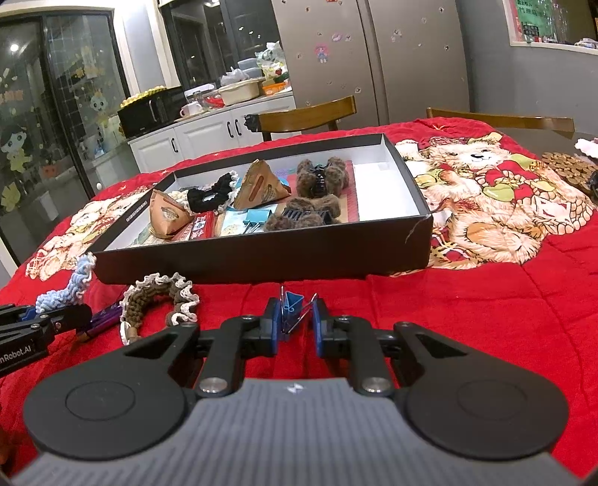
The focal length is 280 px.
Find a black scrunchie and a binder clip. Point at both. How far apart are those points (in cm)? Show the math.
Black scrunchie: pixel (221, 189), depth ~ 31.3 cm
Binder clip: pixel (293, 309), depth ~ 14.3 cm
Offset in the image plane ~ 12.7 cm
Depth offset = 31.3 - 14.3 = 17.0 cm
Straight-line distance = sqrt(offset in the image plane**2 + depth offset**2) = sqrt(12.7**2 + 17.0**2) = 21.2 cm
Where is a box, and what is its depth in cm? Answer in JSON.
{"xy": [389, 240], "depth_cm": 16.8}
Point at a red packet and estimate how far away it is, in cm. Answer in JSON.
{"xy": [202, 230], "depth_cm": 25.9}
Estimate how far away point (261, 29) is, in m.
1.690
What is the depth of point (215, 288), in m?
0.209
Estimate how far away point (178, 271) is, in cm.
21.2
